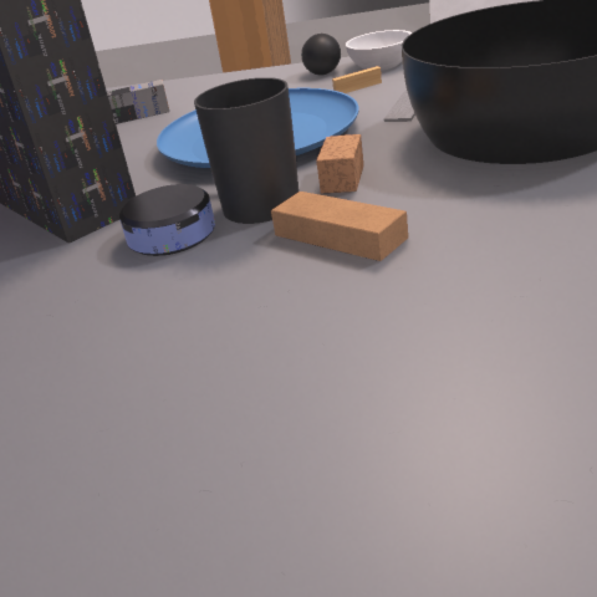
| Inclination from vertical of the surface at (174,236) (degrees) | 0 degrees |
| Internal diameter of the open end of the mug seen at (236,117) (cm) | 8.1 cm |
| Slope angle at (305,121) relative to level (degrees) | 0 degrees |
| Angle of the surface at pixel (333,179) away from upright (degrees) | 0 degrees |
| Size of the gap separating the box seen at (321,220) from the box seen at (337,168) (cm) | 4.7 cm |
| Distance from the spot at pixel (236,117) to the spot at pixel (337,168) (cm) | 12.0 cm |
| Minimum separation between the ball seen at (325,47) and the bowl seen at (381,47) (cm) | 0.8 cm |
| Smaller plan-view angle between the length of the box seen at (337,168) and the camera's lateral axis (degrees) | 79 degrees |
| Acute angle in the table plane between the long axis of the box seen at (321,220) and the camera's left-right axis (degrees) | 38 degrees |
